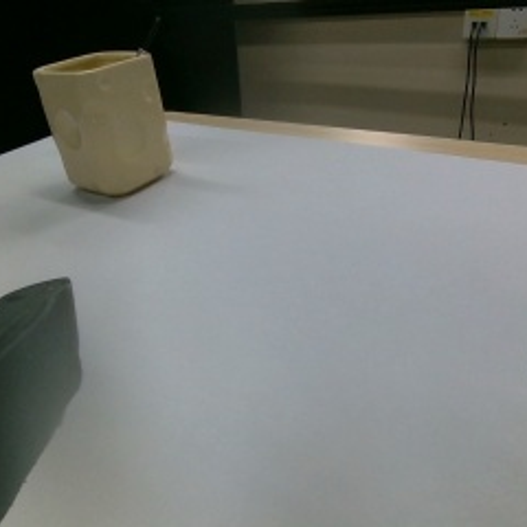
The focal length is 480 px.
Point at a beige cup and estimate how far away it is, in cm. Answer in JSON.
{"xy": [97, 88], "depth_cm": 37.4}
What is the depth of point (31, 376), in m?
0.073
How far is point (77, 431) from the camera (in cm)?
21.0
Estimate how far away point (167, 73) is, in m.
1.170
